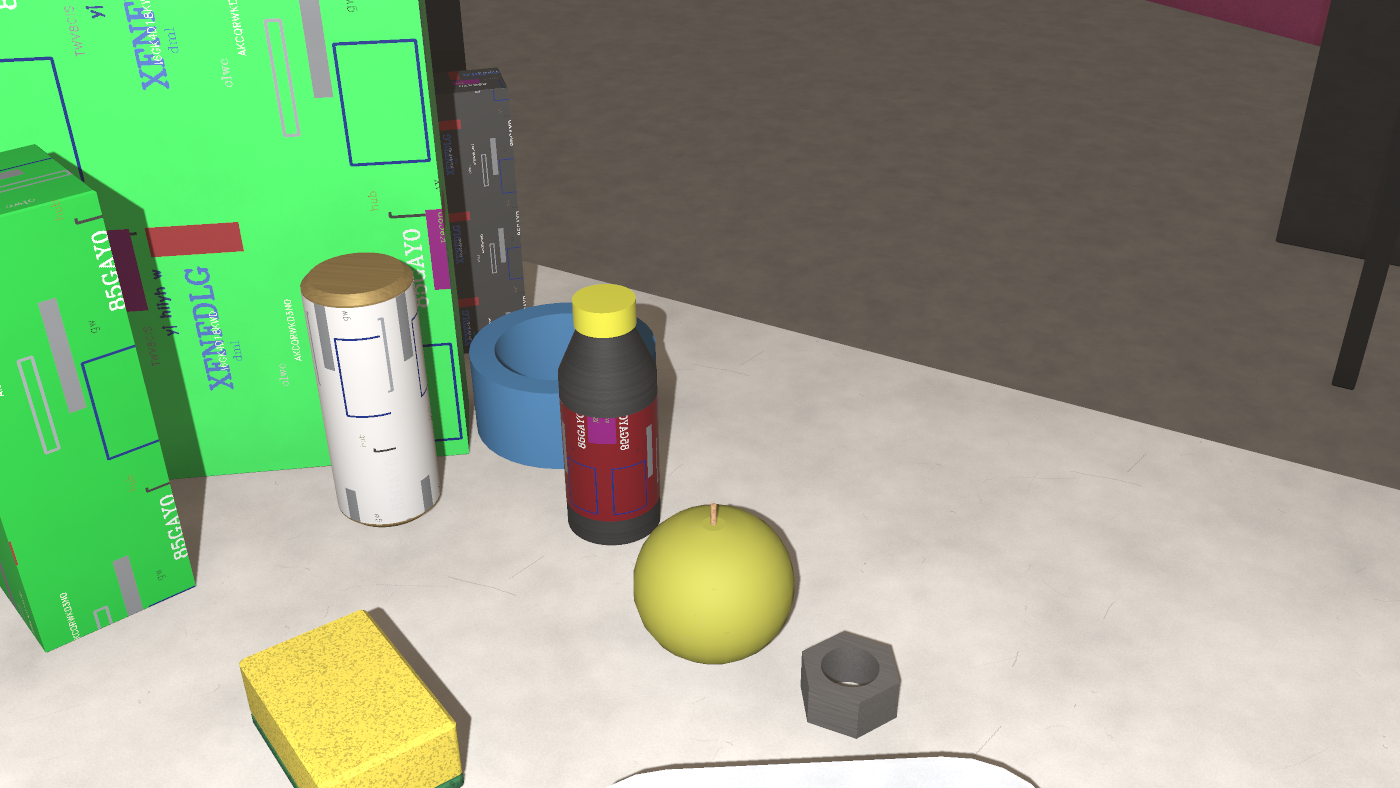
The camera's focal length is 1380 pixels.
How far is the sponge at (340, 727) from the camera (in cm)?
54.2
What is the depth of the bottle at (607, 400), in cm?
70.1
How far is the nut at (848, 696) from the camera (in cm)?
60.7
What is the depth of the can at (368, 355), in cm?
70.0
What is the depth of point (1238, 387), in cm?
229.9
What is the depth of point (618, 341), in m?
0.645
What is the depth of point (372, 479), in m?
0.686
